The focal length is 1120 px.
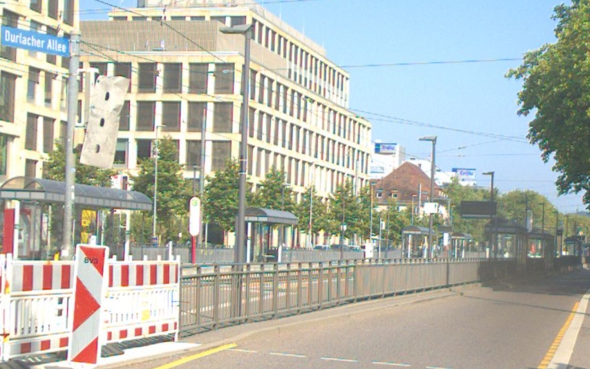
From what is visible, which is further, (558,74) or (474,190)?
(474,190)

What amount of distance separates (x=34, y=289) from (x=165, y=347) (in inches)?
174

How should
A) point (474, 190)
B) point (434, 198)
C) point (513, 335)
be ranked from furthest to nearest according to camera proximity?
point (474, 190) > point (434, 198) > point (513, 335)

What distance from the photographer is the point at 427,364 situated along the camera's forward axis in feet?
51.6

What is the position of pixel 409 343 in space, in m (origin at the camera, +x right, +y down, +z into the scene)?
(1.96, 2.60, 19.00)

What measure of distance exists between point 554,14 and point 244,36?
34880 mm

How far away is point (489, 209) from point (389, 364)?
3534 cm

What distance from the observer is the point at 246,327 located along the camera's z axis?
17.9 m

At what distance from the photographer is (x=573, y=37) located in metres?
41.0

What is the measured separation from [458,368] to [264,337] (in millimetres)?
3382

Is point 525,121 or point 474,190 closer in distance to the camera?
point 525,121

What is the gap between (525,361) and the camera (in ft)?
55.7

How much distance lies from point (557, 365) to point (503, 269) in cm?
3696

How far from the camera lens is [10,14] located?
72896mm

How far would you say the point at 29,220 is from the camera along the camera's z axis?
39409 millimetres

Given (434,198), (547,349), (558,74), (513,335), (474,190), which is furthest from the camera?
(474,190)

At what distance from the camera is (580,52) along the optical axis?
135ft

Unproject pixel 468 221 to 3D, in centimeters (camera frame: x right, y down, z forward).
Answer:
(811, 163, 5180)

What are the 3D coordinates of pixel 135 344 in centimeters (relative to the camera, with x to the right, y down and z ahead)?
(-195, 187, 1380)

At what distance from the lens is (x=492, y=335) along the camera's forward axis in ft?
71.4

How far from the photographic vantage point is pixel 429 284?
109ft

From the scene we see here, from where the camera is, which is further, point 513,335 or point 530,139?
point 530,139

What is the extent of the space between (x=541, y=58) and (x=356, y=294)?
23.7m
